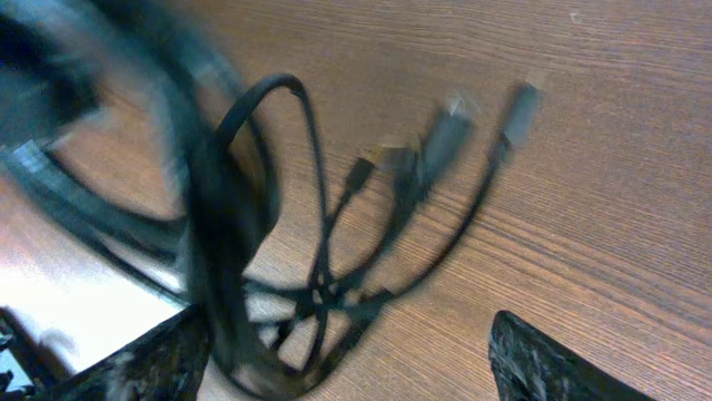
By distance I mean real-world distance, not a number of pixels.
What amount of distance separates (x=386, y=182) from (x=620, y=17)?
238mm

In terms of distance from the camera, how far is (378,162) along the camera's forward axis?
343 mm

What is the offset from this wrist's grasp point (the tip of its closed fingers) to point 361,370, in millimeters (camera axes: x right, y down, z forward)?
(7, 104, 197)

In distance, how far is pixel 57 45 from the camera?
90 mm

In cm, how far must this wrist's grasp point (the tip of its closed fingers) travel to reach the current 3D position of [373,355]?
21.8

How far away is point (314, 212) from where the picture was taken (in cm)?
35.3

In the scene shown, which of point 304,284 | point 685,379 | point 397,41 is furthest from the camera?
point 397,41

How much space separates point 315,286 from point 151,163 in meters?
0.296

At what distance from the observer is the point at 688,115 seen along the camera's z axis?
25.9 cm

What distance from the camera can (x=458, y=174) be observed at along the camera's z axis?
310 millimetres

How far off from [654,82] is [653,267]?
0.142 m

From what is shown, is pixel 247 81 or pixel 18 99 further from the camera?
pixel 247 81

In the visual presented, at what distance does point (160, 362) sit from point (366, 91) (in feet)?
1.111

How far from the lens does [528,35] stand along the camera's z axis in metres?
0.325

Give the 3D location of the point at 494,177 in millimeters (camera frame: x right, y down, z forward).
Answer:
(117, -18, 298)

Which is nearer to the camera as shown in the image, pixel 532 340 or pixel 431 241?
pixel 532 340

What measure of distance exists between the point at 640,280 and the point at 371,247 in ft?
0.639

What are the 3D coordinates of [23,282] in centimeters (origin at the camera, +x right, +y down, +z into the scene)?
(-45.6, 11.6, 49.6)

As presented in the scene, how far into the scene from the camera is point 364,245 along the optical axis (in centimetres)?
32.3

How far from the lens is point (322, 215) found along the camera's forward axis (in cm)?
34.9

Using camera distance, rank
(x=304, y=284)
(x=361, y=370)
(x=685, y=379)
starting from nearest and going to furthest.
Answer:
(x=685, y=379)
(x=361, y=370)
(x=304, y=284)

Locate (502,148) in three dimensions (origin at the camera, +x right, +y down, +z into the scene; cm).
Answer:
(12.5, -4.2, 30.3)

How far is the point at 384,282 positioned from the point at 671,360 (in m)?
0.193

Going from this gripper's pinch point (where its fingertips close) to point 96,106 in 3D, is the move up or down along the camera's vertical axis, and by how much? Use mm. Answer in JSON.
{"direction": "up", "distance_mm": 61}

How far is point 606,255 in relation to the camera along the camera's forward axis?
25.2cm

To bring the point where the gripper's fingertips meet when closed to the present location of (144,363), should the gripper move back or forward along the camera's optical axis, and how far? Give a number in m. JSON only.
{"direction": "back", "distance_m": 0.029}
